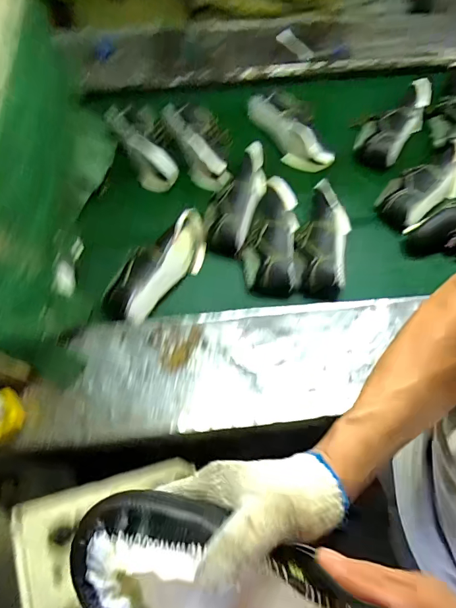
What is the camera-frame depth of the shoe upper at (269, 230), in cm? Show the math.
Edge pixels: (271, 176), (271, 297)
Real span across the view ~ 28.6 cm
Apparent span = 297 - 176 = 121 px
Focal length ~ 400 px
Distance = focal length * real span / apparent span = 400 * 28.6 / 121 = 94.5 cm
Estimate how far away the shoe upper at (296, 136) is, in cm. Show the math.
Edge pixels: (262, 93), (321, 171)
Real span across the view ~ 26.7 cm
Apparent span = sqrt((321 - 262)**2 + (171 - 93)**2) = 98 px
Distance = focal length * real span / apparent span = 400 * 26.7 / 98 = 109.0 cm
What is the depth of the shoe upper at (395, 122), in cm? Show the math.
Edge pixels: (353, 154), (432, 91)
Real span across the view ~ 27.6 cm
Apparent span = sqrt((432 - 353)**2 + (154 - 91)**2) = 101 px
Distance = focal length * real span / apparent span = 400 * 27.6 / 101 = 109.3 cm
